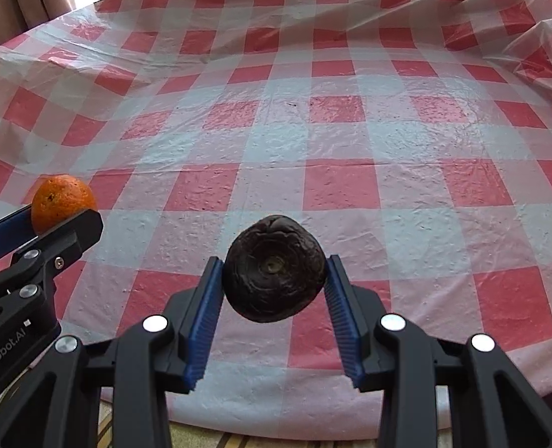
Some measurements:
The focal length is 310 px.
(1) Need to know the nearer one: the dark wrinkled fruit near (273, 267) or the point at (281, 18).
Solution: The dark wrinkled fruit near (273, 267).
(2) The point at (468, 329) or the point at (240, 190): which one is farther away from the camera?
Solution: The point at (240, 190).
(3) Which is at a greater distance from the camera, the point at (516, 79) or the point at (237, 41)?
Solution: The point at (237, 41).
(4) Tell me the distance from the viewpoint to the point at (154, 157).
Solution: 0.296 meters.
